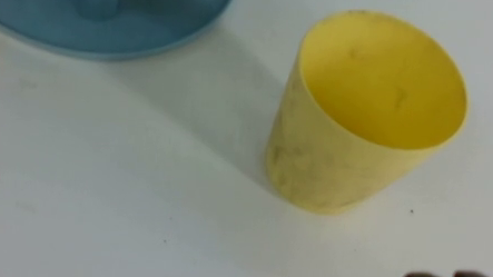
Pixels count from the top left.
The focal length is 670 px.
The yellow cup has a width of 10.0 centimetres.
